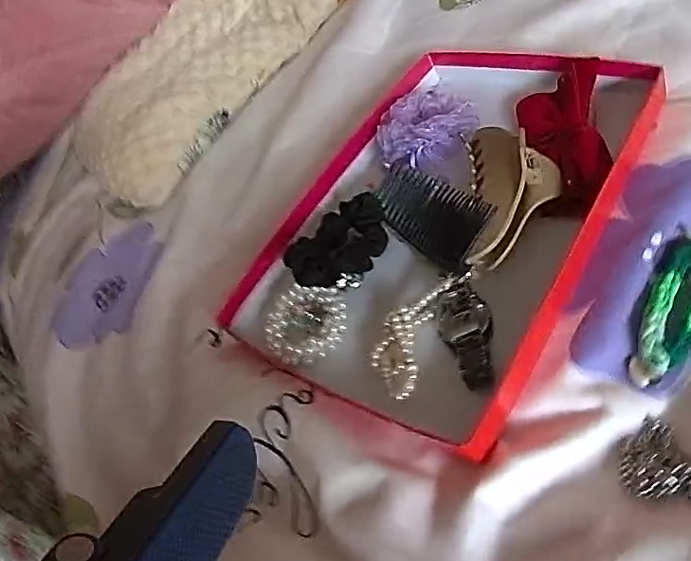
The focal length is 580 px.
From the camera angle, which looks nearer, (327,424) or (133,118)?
(327,424)

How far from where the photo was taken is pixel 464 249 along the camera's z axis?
326 millimetres

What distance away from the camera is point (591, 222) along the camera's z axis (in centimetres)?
29.7

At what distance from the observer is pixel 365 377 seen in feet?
1.096

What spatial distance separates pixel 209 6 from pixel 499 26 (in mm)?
412

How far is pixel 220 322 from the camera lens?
40.0 cm

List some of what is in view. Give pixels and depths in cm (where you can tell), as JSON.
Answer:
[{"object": "green bracelet", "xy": [680, 305]}, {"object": "red tray", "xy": [581, 261], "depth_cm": 29.8}]

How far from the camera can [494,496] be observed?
0.251 m

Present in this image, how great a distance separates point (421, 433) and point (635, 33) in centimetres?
34.5

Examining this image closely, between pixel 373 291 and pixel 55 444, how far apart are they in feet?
1.030

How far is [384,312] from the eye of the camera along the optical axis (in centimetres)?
36.0

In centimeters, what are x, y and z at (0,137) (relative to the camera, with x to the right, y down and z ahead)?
(-42.6, -15.8, 59.7)

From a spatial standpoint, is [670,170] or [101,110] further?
[101,110]

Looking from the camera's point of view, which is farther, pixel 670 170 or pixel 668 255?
pixel 670 170

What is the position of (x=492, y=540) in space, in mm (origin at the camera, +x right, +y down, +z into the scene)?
(62, 120, 242)

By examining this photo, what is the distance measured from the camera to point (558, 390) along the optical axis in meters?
0.273

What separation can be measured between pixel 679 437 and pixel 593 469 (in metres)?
0.045

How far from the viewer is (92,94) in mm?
670
